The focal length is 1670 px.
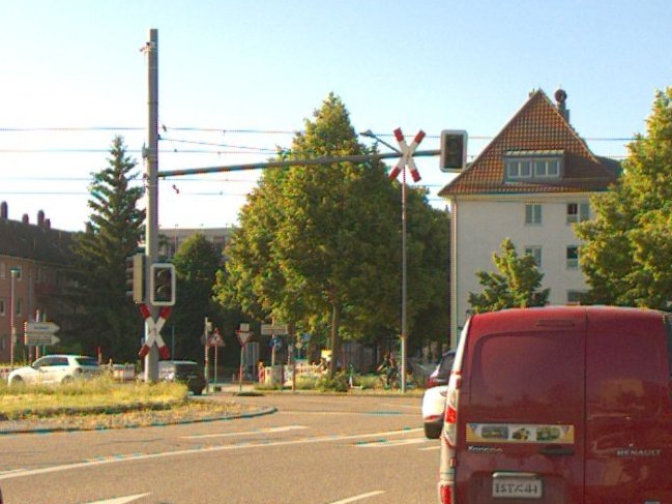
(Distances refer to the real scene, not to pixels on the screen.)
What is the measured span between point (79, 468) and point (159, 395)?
17.4 m

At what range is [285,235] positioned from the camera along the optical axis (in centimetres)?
7073

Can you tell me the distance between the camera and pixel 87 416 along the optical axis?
96.0 feet

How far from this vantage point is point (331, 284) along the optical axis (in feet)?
240

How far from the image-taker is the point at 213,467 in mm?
19413

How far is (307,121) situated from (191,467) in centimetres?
5489

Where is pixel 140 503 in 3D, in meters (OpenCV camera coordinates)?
(-1.84, 2.25, 15.57)

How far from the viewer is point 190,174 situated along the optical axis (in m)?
41.1

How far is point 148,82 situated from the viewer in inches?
1616

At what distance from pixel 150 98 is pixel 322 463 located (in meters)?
21.9

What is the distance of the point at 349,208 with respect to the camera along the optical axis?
2795 inches

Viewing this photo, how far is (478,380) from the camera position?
34.5 feet

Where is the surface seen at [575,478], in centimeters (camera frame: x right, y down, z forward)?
(147, 133, 1030)

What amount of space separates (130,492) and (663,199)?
4584cm

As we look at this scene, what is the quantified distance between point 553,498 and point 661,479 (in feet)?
2.23

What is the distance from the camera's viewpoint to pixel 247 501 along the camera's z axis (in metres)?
15.7

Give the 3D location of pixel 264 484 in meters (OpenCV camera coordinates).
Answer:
(-0.75, 2.33, 17.45)
